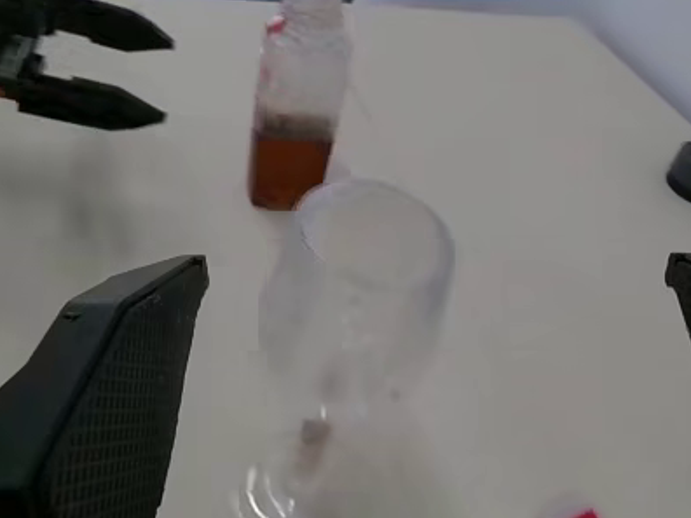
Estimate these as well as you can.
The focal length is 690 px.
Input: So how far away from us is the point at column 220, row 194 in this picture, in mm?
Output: 497
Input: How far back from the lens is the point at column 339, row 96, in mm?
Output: 438
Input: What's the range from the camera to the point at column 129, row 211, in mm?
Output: 465
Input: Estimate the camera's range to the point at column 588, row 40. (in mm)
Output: 841
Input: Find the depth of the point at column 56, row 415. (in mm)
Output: 63
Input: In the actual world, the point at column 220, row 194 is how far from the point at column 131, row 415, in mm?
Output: 431
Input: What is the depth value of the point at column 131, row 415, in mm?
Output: 76
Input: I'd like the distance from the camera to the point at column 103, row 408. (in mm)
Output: 69
